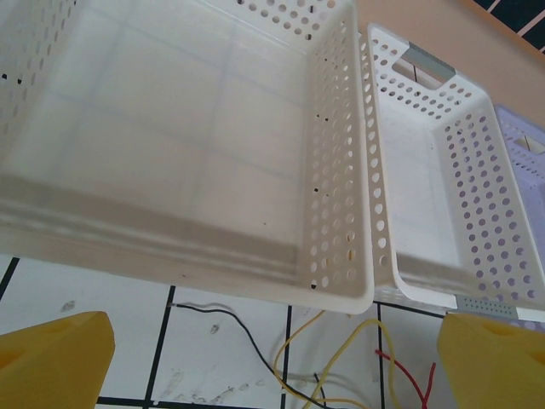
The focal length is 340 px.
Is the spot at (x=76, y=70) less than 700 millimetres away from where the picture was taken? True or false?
True

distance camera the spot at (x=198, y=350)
~240 millimetres

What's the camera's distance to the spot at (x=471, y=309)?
~265 millimetres

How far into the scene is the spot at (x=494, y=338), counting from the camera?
~74 millimetres

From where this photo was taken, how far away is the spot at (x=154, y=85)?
~301 millimetres

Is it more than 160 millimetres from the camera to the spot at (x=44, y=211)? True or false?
True

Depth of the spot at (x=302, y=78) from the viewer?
~396 millimetres

